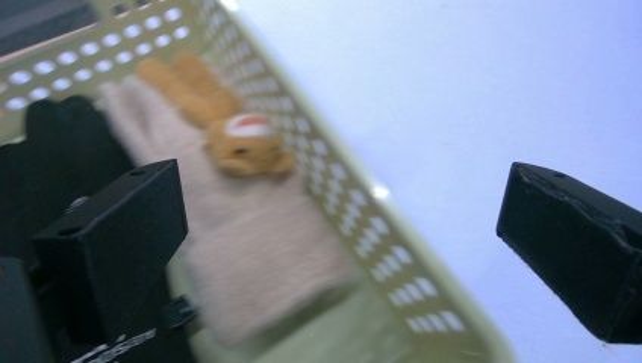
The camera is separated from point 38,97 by 22.2 cm.
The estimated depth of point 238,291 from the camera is 16.7 cm.
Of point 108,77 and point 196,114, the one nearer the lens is point 196,114.
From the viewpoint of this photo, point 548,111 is 24.9 cm away.
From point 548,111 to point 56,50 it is 34.8 cm.
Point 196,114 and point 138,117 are 3.5 cm apart.
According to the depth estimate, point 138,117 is 20.2 cm from the camera.
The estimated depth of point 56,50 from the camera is 21.1 cm.
